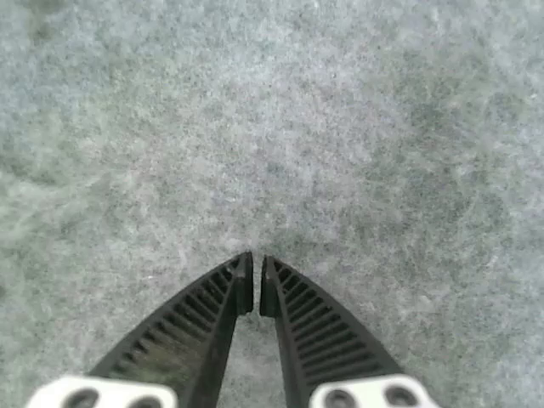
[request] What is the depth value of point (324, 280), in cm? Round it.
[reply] Close to 15 centimetres.
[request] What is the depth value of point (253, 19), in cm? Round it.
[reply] Close to 15 centimetres.
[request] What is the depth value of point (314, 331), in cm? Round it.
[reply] Close to 10 centimetres.
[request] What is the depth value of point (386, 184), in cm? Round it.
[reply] Close to 15 centimetres.
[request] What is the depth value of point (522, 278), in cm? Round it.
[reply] Close to 16 centimetres.
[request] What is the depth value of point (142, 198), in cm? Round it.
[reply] Close to 15 centimetres.
